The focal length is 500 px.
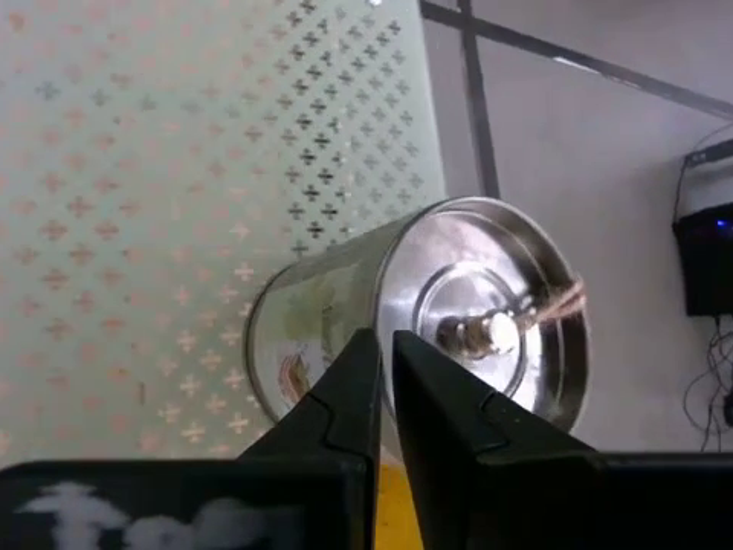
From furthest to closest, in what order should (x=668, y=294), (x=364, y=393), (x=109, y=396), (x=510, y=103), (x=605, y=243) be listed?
(x=668, y=294) > (x=605, y=243) > (x=510, y=103) > (x=109, y=396) > (x=364, y=393)

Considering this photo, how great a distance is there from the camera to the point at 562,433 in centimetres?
6.5

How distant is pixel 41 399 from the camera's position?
0.148m

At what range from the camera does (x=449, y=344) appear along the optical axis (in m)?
0.126

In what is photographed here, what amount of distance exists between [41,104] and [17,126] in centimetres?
1.1

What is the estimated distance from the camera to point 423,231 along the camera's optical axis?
0.420 ft

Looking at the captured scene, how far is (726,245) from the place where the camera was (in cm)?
225.3

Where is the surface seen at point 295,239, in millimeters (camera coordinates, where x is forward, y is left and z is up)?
(203, 29, 15)

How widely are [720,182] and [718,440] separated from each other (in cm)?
130.2

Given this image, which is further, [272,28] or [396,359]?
[272,28]

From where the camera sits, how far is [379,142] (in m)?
0.233

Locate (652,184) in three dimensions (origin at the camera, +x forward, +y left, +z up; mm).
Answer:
(2317, -1319, 419)

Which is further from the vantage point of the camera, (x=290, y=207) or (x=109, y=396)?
(x=290, y=207)

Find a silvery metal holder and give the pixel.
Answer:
(431, 339)

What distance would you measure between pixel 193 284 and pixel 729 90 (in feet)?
11.895

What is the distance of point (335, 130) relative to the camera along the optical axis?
0.221m

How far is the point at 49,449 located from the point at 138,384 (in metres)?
0.031

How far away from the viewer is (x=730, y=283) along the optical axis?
222.0 cm
